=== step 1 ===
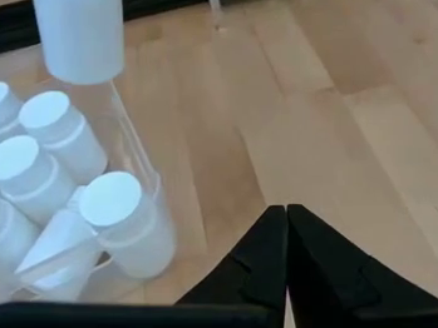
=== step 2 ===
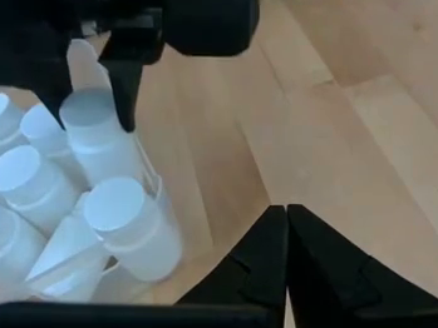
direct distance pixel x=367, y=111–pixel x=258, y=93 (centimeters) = 9.7
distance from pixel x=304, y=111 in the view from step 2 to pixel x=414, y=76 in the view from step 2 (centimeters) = 10.0
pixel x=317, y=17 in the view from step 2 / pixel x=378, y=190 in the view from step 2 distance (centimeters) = 21.6
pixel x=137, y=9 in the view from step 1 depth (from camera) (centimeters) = 47.0
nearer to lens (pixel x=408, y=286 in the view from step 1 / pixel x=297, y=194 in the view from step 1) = pixel x=408, y=286 in the view from step 1
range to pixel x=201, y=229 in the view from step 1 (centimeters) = 29.3
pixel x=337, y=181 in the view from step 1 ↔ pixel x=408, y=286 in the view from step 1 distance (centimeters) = 24.3
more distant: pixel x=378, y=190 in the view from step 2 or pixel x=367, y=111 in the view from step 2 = pixel x=367, y=111 in the view from step 2
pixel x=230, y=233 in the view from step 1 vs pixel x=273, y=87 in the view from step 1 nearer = pixel x=230, y=233 in the view from step 1
